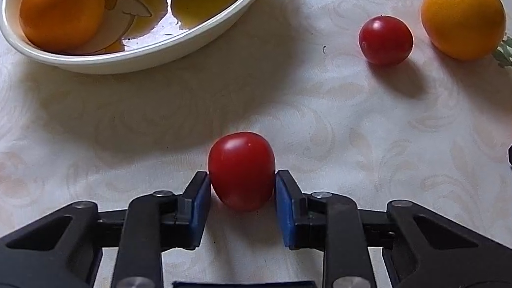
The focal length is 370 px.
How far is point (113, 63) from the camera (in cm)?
17.2
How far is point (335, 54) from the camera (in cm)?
21.1
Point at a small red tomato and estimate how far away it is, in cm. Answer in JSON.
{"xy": [242, 167], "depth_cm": 13.9}
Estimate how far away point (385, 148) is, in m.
0.175
